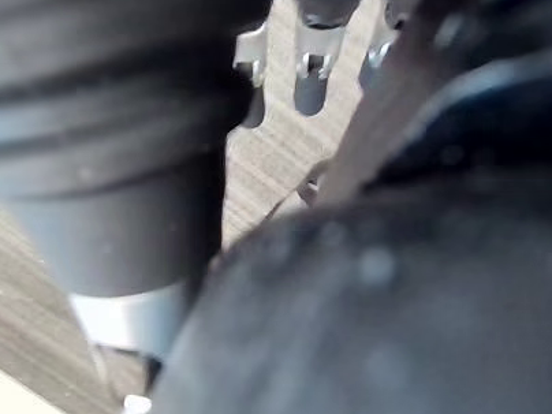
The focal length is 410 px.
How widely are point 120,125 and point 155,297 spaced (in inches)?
1.10

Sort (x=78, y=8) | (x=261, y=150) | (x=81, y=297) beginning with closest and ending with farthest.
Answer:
(x=78, y=8)
(x=81, y=297)
(x=261, y=150)

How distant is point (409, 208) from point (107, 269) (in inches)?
1.77

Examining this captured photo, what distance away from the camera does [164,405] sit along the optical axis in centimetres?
6.6

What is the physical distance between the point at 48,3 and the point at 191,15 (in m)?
0.016

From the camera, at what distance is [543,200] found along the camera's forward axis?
2.16 inches

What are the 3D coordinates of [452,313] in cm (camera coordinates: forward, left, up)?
(5.1, -2.1, -1.3)

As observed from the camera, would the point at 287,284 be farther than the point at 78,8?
Yes

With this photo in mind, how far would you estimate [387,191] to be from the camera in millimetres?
69

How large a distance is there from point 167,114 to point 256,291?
0.102 ft

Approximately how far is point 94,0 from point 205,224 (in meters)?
0.034

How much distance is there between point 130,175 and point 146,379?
38mm

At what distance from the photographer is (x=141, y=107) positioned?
0.162 feet

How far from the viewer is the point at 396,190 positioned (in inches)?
2.64

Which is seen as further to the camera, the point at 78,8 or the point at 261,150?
the point at 261,150

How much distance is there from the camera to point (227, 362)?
0.062m

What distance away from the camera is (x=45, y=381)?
93.9cm

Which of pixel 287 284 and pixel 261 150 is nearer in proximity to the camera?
pixel 287 284

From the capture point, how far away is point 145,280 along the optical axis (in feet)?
0.202

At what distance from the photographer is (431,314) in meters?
0.052

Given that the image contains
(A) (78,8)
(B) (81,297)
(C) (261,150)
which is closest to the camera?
(A) (78,8)

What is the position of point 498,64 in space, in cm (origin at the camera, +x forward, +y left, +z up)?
(6.3, -3.2, 2.1)

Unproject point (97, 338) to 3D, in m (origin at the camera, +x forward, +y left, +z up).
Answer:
(0.068, 0.030, -0.022)
